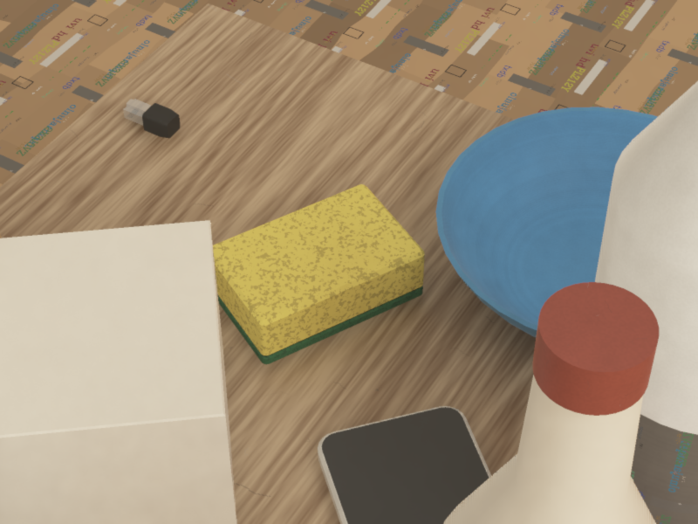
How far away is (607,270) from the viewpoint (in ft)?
1.685

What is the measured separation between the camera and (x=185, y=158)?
2.816ft

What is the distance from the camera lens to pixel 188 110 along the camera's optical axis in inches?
34.98

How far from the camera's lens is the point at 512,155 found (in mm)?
813

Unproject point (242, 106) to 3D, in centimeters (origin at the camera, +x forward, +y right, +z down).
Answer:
(89.1, -6.5, -9.4)

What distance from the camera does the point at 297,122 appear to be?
88.0 centimetres

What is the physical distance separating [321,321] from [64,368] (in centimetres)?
16.5

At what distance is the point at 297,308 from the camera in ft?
2.404

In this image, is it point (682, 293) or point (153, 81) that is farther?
point (153, 81)

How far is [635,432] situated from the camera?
1.265ft

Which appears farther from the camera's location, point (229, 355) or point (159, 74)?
point (159, 74)

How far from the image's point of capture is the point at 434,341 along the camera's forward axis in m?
0.759

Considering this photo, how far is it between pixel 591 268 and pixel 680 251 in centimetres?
31.8

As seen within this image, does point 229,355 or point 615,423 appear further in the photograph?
point 229,355

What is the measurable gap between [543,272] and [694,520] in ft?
0.811

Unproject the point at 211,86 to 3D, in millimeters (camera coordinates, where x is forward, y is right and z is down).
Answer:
(905, -85, -109)

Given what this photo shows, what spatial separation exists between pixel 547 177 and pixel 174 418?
0.999 feet
